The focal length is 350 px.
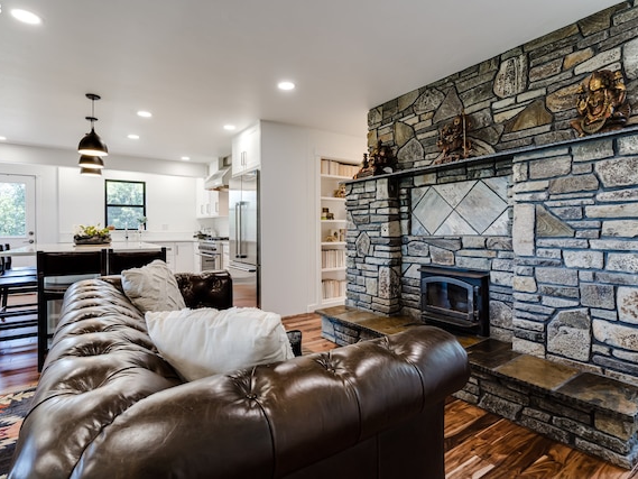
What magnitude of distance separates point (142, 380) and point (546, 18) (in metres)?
3.06

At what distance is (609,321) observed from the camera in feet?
6.84

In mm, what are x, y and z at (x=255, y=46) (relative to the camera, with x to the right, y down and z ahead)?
(-485, -1456, 2628)

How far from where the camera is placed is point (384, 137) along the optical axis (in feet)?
12.6

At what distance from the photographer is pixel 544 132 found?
8.45ft

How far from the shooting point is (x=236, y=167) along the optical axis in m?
5.04

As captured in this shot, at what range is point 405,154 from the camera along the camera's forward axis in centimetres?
360

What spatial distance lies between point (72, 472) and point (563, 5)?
3.15 m

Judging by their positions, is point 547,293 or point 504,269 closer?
point 547,293

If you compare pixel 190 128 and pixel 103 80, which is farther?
pixel 190 128

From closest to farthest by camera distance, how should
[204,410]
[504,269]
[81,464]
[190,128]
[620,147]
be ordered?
1. [81,464]
2. [204,410]
3. [620,147]
4. [504,269]
5. [190,128]

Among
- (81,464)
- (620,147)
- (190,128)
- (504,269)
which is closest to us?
(81,464)

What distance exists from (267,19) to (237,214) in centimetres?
291

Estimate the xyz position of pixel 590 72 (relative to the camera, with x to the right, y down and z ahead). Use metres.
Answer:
(1.79, -1.10, 2.36)

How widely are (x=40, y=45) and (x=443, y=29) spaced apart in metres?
2.93

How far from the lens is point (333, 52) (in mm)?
2739

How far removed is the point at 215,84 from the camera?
3.30m

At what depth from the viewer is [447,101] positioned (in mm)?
3210

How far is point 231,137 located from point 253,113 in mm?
1156

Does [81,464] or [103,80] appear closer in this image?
[81,464]

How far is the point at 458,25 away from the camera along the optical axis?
242 cm

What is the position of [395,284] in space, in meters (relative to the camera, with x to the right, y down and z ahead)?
(0.76, 0.45, 3.54)

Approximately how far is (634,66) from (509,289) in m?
1.60
